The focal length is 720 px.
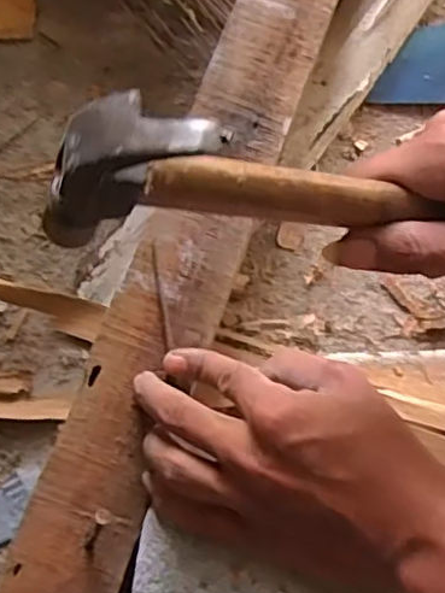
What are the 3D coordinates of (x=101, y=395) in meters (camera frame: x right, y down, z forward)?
(-0.065, 0.053, 0.397)

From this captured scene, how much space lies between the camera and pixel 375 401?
1.141 ft

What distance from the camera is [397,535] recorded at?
1.046 feet

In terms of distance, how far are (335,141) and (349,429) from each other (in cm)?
21.2

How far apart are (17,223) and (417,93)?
277 millimetres

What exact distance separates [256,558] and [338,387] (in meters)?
0.09

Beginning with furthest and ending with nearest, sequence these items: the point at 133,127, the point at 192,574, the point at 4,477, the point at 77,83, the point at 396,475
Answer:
the point at 77,83, the point at 4,477, the point at 192,574, the point at 396,475, the point at 133,127

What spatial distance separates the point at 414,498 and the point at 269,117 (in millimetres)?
228

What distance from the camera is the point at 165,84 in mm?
473

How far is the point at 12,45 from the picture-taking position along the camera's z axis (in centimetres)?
47.6

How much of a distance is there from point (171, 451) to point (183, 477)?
13 millimetres

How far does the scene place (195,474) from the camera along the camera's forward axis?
33.9 centimetres

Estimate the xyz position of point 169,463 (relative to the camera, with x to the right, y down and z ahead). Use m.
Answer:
(-0.025, 0.076, 0.344)

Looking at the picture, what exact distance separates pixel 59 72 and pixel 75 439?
242 millimetres

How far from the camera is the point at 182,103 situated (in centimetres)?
47.0

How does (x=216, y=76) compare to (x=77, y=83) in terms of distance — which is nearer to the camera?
(x=216, y=76)

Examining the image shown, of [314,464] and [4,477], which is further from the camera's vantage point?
[4,477]

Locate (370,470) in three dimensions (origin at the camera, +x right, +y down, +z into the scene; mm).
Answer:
(64, 74, 321)

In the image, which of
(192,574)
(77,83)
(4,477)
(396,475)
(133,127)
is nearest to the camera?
(133,127)

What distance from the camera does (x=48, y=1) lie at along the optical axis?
484 mm

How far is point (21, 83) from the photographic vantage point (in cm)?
47.3

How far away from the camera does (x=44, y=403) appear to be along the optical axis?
17.01 inches

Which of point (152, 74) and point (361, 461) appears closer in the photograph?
point (361, 461)
